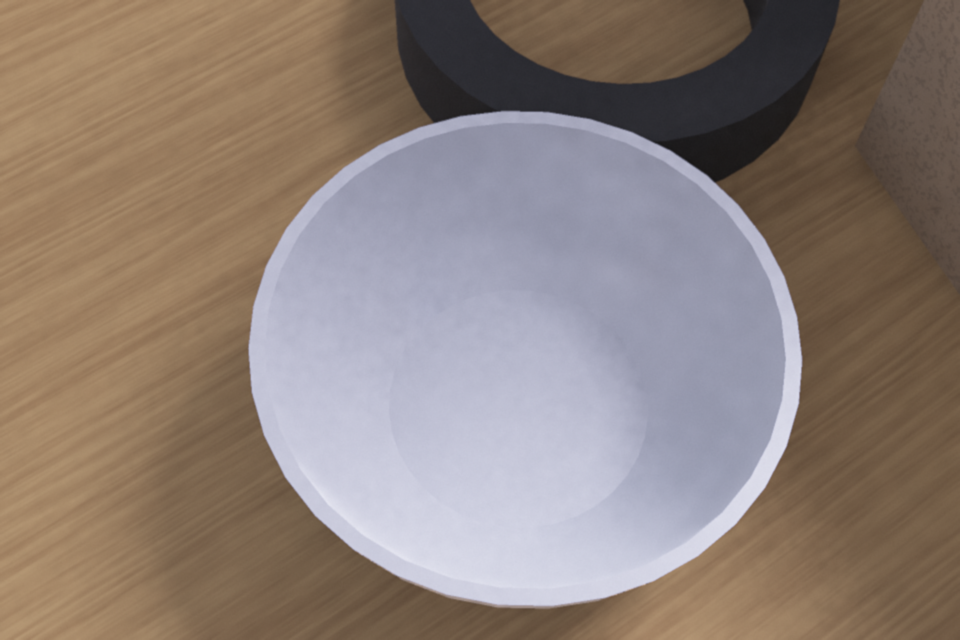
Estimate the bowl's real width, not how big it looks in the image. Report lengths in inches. 4.1 inches
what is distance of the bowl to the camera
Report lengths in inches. 10.7 inches
